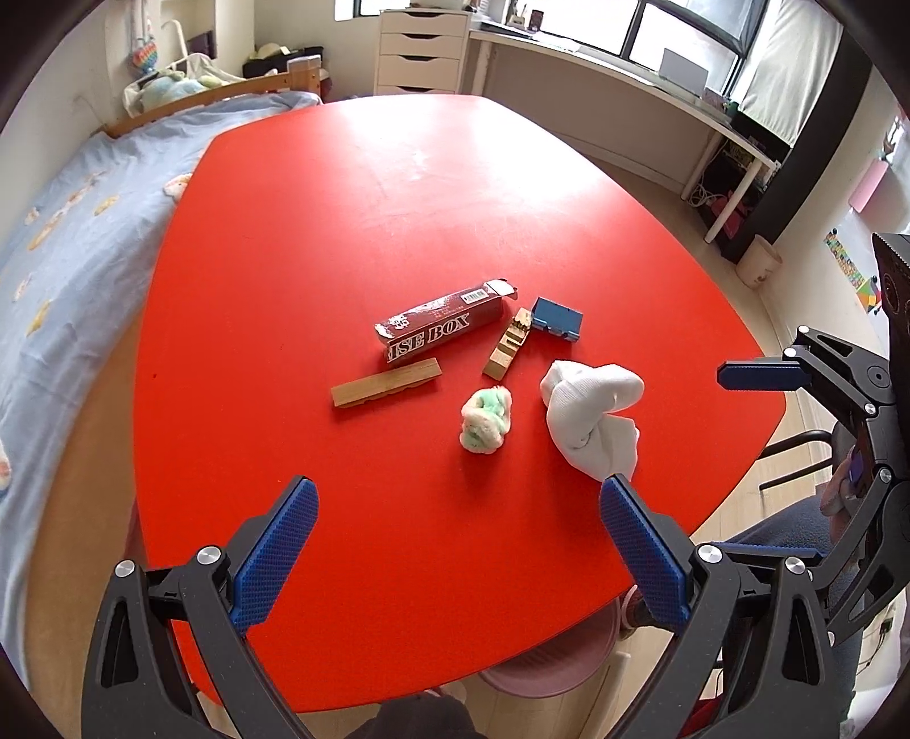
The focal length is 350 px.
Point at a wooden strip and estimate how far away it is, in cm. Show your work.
Position in the image: (368, 388)
Endpoints: (333, 399), (439, 367)
Span in pixels = √((439 - 333)² + (399 - 367)²) = 111 px
Physical span ≈ 5.9 cm
Distance = focal length · physical span / span in pixels = 350 · 5.9 / 111 = 18.6 cm
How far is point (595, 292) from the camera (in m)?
0.25
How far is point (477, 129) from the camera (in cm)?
39.5
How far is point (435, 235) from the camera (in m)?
0.25
